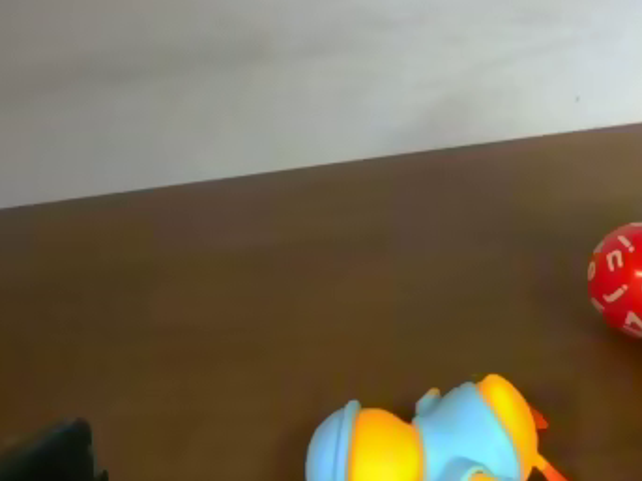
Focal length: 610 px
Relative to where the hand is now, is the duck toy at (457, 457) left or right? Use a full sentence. The side of the gripper that the duck toy at (457, 457) is on is the right.
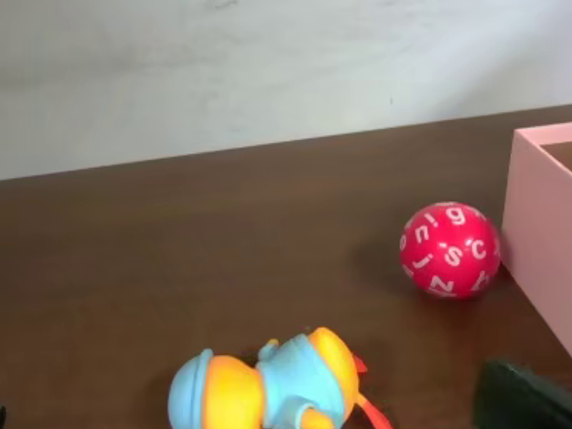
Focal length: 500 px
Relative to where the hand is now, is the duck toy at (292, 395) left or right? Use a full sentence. The side of the gripper that the duck toy at (292, 395) is on is the right.
